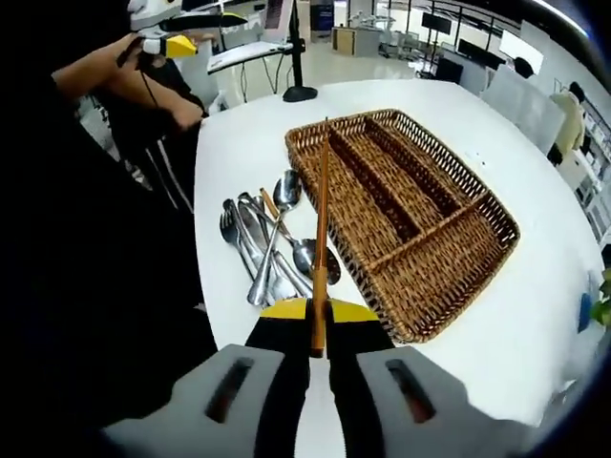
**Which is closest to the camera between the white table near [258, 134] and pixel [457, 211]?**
Pixel [457, 211].

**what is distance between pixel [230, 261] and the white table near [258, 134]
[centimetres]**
29.3 centimetres.

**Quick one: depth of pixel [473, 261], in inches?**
8.6 inches.

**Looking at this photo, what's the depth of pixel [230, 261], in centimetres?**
24.5 centimetres.

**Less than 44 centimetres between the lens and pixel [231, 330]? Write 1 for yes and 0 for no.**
1

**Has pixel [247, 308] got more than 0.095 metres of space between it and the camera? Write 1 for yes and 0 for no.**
1

